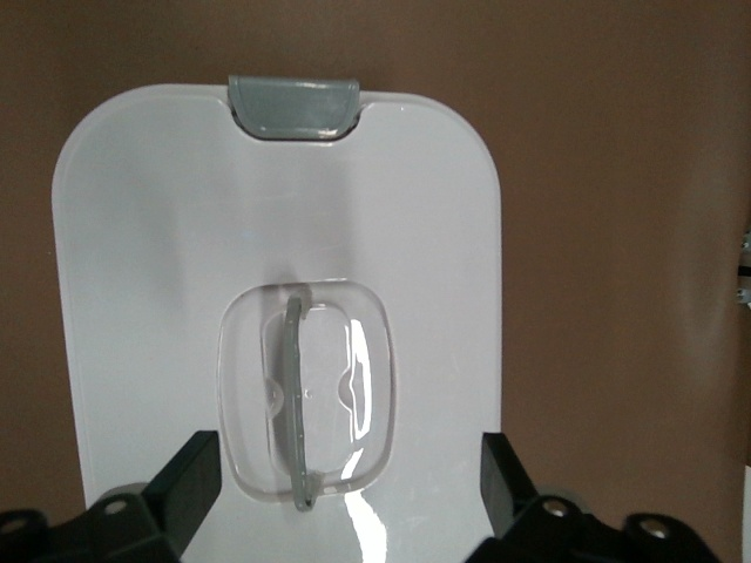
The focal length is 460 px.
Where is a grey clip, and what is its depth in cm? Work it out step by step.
Pixel: (275, 108)
Opposite edges: (231, 106), (357, 111)
Size in pixels = sqrt((357 - 231)**2 + (111 - 106)**2) = 126 px
True size ~ 6.2 cm
Depth = focal length * true size / size in pixels = 460 * 6.2 / 126 = 22.6 cm
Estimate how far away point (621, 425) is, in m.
0.496
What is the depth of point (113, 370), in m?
0.225
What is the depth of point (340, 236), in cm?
24.5
